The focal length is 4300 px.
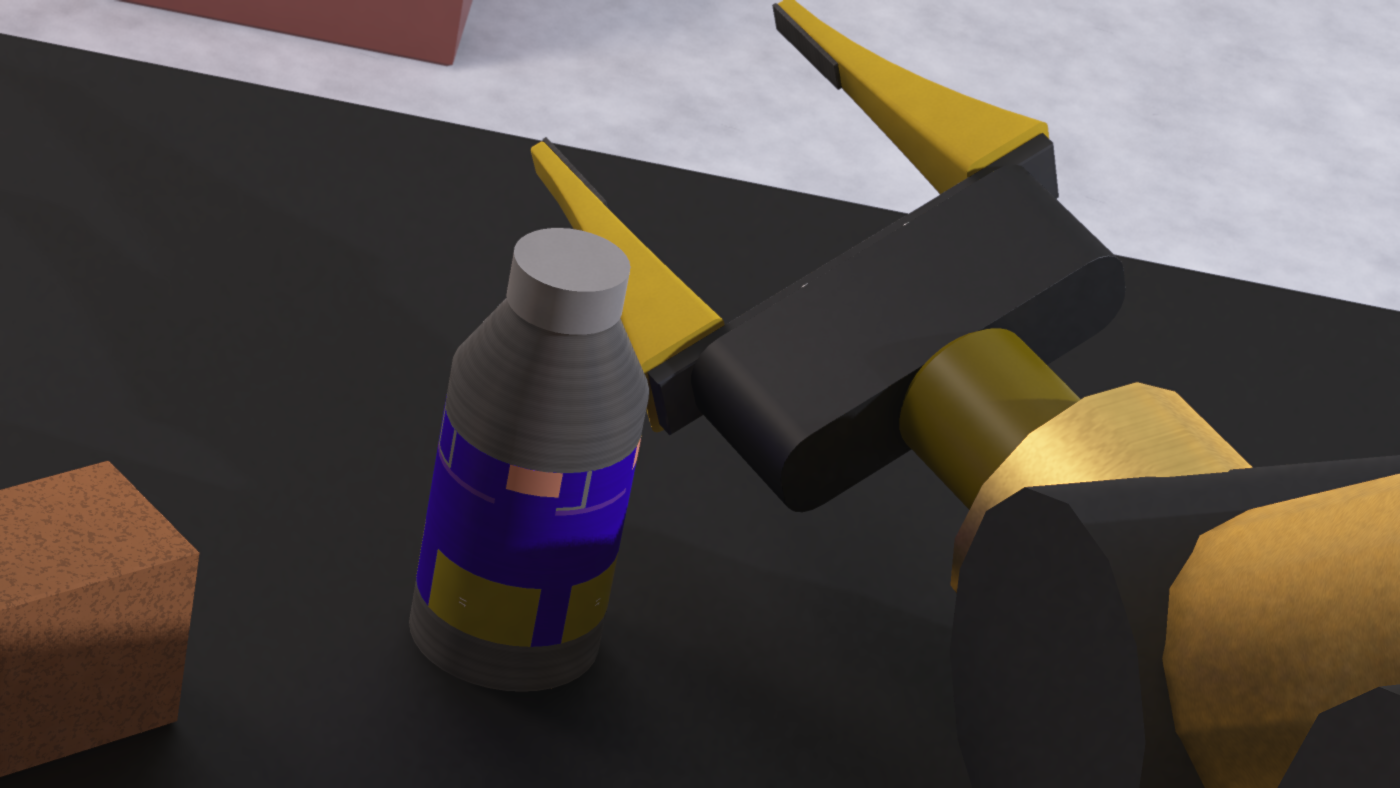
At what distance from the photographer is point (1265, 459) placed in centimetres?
129.7

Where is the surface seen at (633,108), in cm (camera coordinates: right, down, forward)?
(-4.3, -18.3, 275.1)

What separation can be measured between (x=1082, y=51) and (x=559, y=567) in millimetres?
1850

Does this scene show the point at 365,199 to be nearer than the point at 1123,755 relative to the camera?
No

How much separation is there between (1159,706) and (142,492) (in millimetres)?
312

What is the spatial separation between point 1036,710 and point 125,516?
0.233 metres

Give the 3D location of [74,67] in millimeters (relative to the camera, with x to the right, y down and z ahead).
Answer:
(-199, -104, 1370)

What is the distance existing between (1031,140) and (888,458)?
0.102 m

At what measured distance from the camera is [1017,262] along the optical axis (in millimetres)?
1163

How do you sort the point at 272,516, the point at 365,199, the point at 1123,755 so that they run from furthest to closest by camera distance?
the point at 365,199 → the point at 272,516 → the point at 1123,755

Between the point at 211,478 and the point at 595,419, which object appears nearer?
the point at 595,419

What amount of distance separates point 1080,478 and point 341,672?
20.3cm

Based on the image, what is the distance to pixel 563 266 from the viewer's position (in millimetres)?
1091

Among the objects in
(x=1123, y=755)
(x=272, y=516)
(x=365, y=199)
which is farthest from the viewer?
(x=365, y=199)

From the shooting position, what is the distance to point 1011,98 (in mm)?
2849

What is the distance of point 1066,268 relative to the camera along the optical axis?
3.803ft

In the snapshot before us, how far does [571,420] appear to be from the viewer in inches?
43.04

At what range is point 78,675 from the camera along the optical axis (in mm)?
1069

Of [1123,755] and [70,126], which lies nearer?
[1123,755]

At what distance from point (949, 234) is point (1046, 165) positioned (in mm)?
43

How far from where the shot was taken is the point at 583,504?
1.108 m

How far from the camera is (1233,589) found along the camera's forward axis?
38.78 inches

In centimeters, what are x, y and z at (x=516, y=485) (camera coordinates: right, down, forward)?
(-4.7, 2.3, 110.2)
